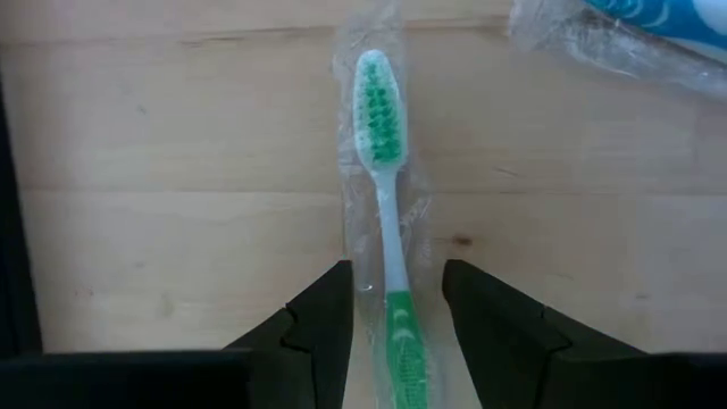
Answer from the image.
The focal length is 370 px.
**Question:** the depth at the blue-and-white toothbrush seen at (687, 22) in cm? Roughly is fine.
**Answer:** The depth is 8 centimeters.

**Question:** Which way and how far, horizontally and vertically, to line the fingers up with the green-handled toothbrush seen at (379, 114) in cm? Roughly is fine.
**Answer:** Needs 1 centimeter to the left and 5 centimeters up to point at the green-handled toothbrush seen at (379, 114).

**Question:** In which direction and by how much should the end effector translate sideways to align with the blue-and-white toothbrush seen at (687, 22) in cm? Roughly is fine.
**Answer:** 6 centimeters to the right, approximately.

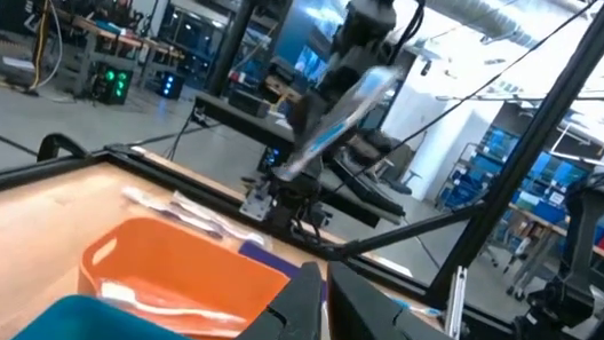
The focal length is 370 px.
**Question:** the depth at the orange tray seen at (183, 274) in cm? Roughly is fine.
**Answer:** The depth is 43 centimeters.

**Question:** In which direction and by how much should the end effector translate sideways to align with the orange tray in cm? Roughly is fine.
**Answer:** 13 centimeters to the left, approximately.

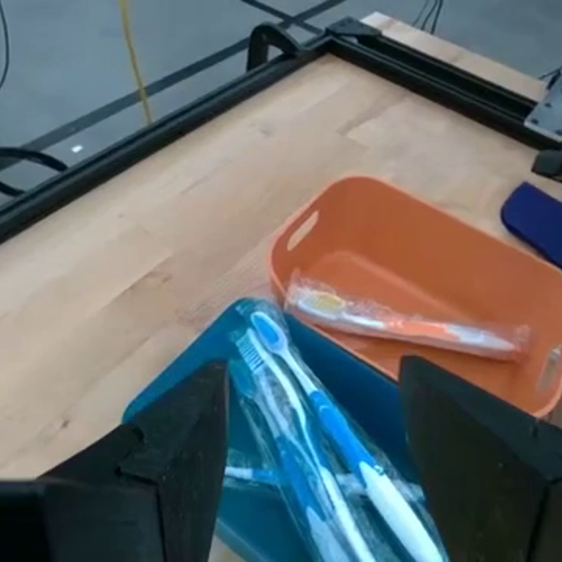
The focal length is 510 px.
**Question:** the depth at the toothbrush seen at (391, 505) in cm? Roughly is fine.
**Answer:** The depth is 25 centimeters.

**Question:** In which direction and by how much should the end effector translate sideways to align with the blue bin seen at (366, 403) in cm? Roughly is fine.
**Answer:** 5 centimeters to the right, approximately.

